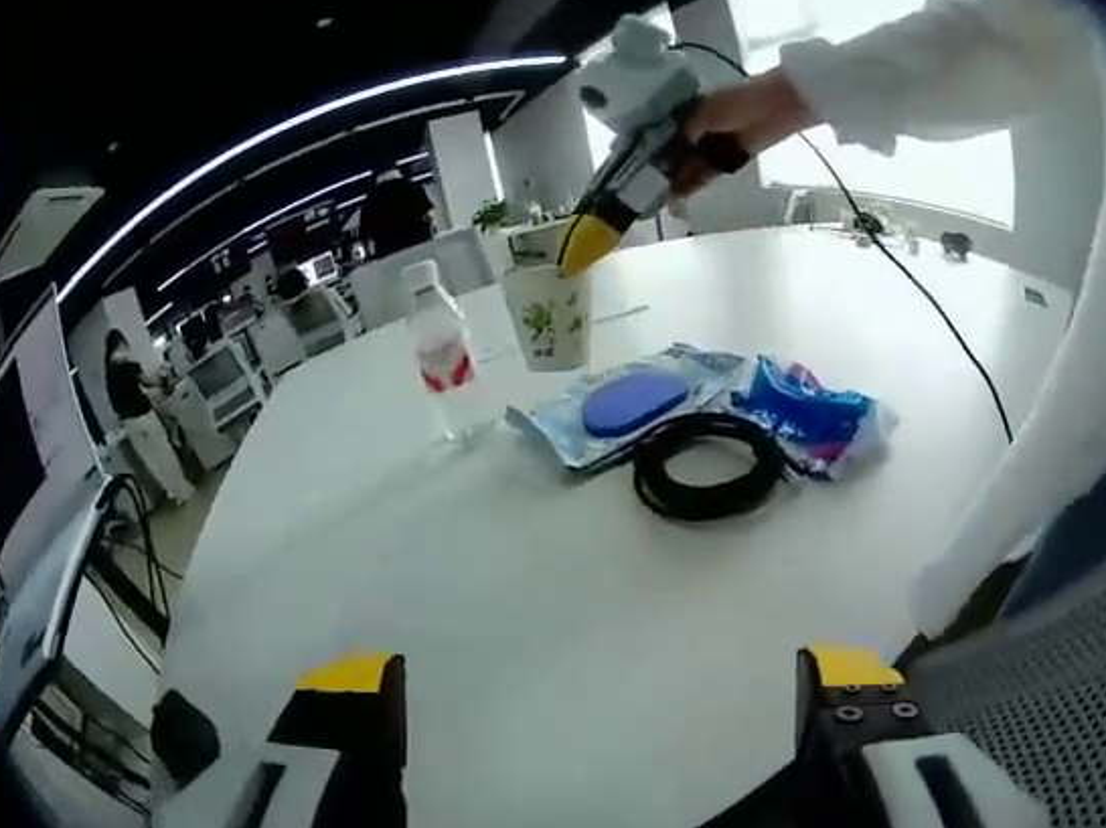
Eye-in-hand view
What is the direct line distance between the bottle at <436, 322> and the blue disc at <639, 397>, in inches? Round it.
Straight line: 8 inches.
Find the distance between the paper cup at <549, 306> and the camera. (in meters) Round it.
Approximately 0.29 meters.
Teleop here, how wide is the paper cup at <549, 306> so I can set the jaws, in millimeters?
It measures about 57 millimeters.
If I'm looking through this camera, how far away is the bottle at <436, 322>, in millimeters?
325 millimeters.
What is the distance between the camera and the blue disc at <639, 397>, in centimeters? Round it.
Close to 39 centimeters.
